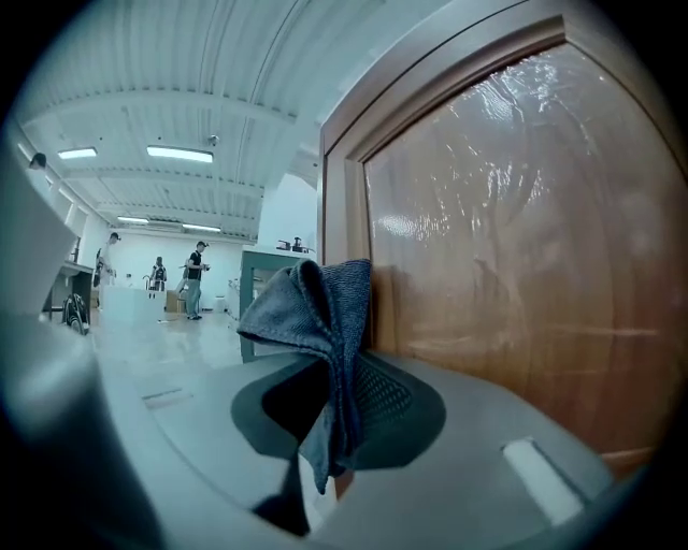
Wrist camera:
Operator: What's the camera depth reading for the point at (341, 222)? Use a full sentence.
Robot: Measured from the camera, the point at (341, 222) is 0.13 m away.
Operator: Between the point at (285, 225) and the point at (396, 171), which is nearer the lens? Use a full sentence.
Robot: Out of the point at (396, 171) and the point at (285, 225), closest to the camera is the point at (396, 171).
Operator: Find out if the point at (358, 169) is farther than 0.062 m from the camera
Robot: Yes.
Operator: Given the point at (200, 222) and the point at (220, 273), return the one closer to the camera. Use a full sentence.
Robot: Of the two, the point at (200, 222) and the point at (220, 273), the one nearest the camera is the point at (200, 222).
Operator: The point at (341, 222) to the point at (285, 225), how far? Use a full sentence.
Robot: The direct distance between the point at (341, 222) and the point at (285, 225) works out to 3.68 m.
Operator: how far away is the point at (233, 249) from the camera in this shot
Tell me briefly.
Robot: The point at (233, 249) sits 4.95 m from the camera.
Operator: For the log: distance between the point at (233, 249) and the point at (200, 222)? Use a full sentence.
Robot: The distance from the point at (233, 249) to the point at (200, 222) is 1.41 m.
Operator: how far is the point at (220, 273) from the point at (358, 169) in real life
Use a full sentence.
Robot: The vector from the point at (358, 169) to the point at (220, 273) has a length of 6.11 m.
